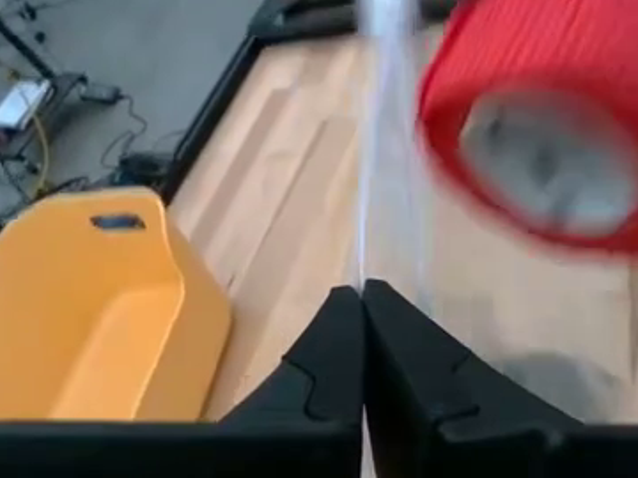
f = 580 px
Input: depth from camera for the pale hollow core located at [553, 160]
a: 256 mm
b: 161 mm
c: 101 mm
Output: c: 101 mm
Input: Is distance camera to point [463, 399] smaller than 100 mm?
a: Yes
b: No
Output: a: Yes
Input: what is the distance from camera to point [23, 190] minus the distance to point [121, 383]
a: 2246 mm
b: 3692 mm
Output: a: 2246 mm
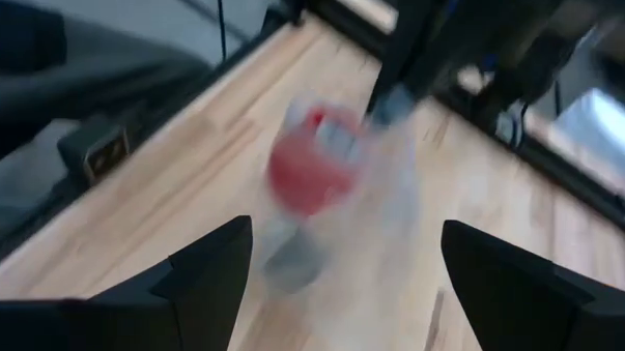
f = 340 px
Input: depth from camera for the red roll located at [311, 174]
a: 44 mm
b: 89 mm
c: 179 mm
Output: c: 179 mm
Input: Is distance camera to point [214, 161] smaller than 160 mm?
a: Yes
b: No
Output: b: No
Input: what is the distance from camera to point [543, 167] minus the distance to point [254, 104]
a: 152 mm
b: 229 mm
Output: a: 152 mm
